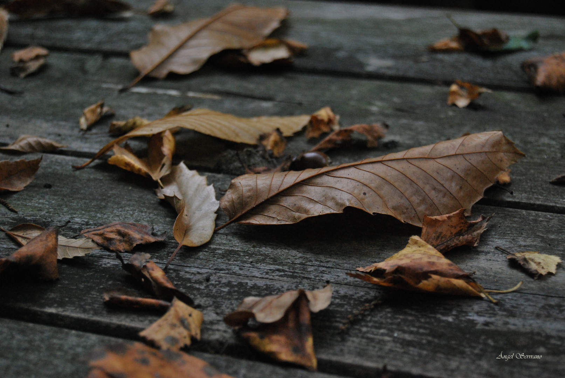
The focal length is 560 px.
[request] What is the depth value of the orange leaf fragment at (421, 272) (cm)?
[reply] 23.0 cm
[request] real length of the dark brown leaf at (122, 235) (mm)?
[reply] 39 mm
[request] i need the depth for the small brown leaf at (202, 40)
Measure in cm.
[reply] 43.6 cm
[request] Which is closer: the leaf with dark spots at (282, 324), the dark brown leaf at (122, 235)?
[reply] the leaf with dark spots
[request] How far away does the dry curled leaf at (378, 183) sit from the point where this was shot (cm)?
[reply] 26.4 cm
